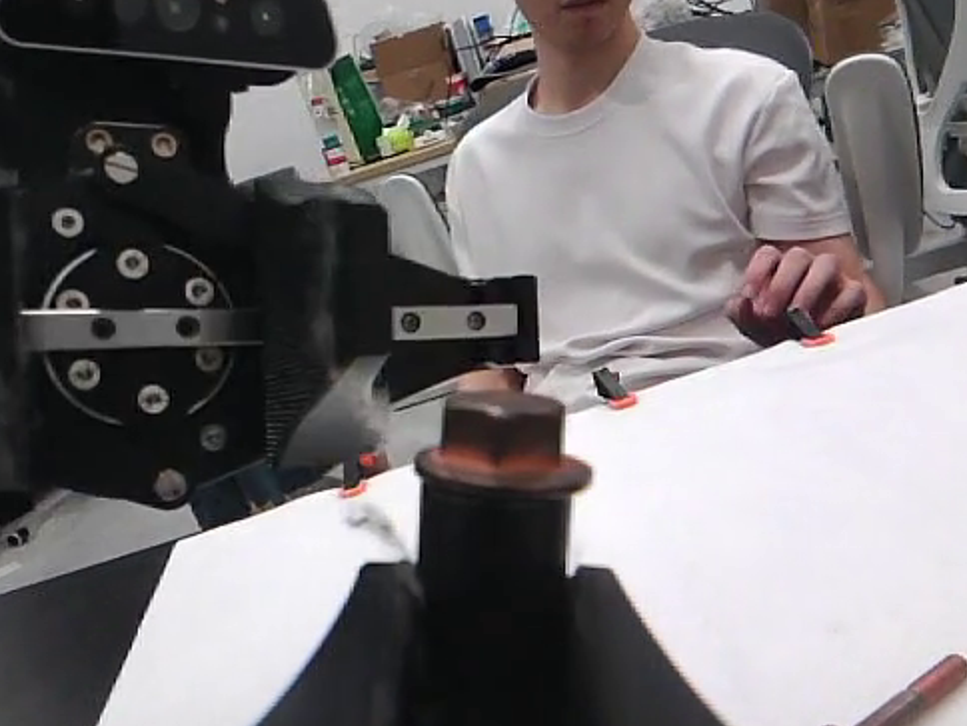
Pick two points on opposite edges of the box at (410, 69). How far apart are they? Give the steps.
Real size ≈ 27.2 cm
Edges: (381, 78), (452, 59)
Size in the image = √((452 - 381)² + (78 - 59)²) = 73 px
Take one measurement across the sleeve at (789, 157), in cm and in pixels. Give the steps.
Real size ≈ 7.7 cm
Edges: (746, 165), (832, 151)
Size in the image = √((832 - 746)² + (165 - 151)²) = 87 px
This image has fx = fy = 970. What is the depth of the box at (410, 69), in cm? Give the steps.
Distance from the camera = focal length · real size / size in the image = 970 · 27.2 / 73 = 361.4 cm
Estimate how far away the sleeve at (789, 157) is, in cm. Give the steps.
Distance from the camera = focal length · real size / size in the image = 970 · 7.7 / 87 = 85.9 cm
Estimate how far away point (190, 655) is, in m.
0.540
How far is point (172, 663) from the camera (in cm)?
53.7
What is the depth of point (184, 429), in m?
0.192
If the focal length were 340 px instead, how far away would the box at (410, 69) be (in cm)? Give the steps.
Distance from the camera = focal length · real size / size in the image = 340 · 27.2 / 73 = 126.7 cm
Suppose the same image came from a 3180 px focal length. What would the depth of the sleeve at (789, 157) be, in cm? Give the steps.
Distance from the camera = focal length · real size / size in the image = 3180 · 7.7 / 87 = 281.4 cm
